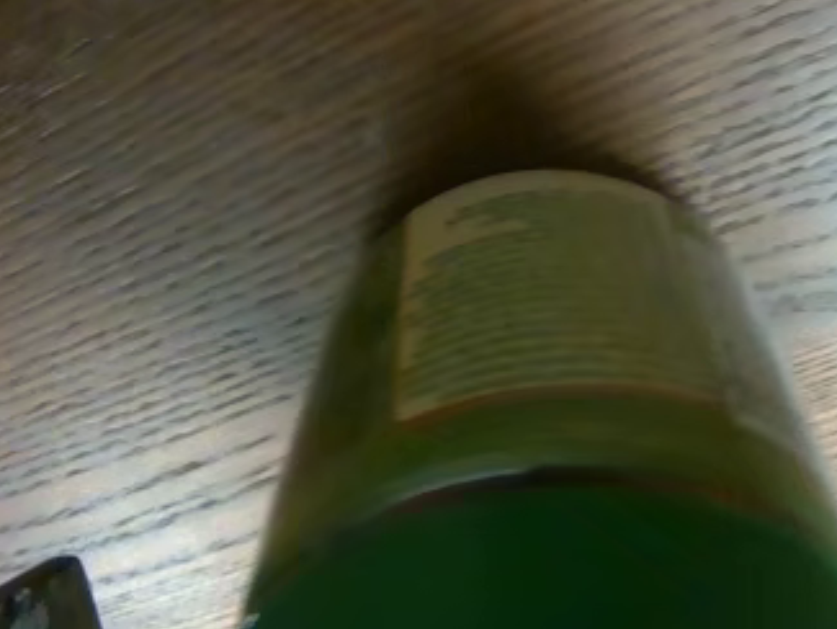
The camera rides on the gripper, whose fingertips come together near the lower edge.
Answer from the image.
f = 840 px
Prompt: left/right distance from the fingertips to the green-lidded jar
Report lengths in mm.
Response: 2 mm right

